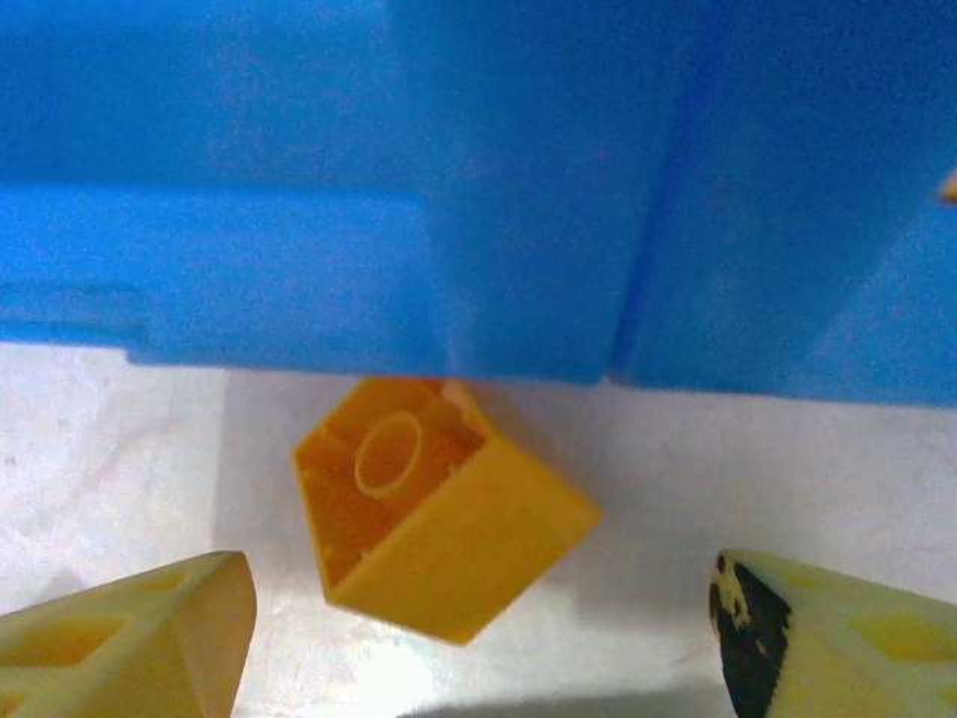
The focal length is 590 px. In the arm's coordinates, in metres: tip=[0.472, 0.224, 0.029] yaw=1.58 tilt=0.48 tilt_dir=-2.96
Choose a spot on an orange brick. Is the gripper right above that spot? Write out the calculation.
Orange brick: at (435, 524)
Spot straight below the gripper: (481, 582)
Offset right in the image ≈ -0.004 m
Offset up in the image ≈ 0.014 m
Image right, in the arm's axes = (cos(yaw), sin(yaw)) = (cos(1.58), sin(1.58)) = (-0.009, 1.000)
Image up, in the arm's axes = (-sin(yaw), cos(yaw)) = (-1.000, -0.009)
Move = offset right · image right + offset up · image up = -0.004 · (-0.009, 1.000) + 0.014 · (-1.000, -0.009) = (-0.014, -0.004) m
Goal = tip + move = (0.472, 0.224) + (-0.014, -0.004) = (0.458, 0.220) m
Length of the move = √((-0.014)² + (-0.004)²) = 0.015 m
Lined up (within 0.02 m)? 0.015 < 0.02, so yes
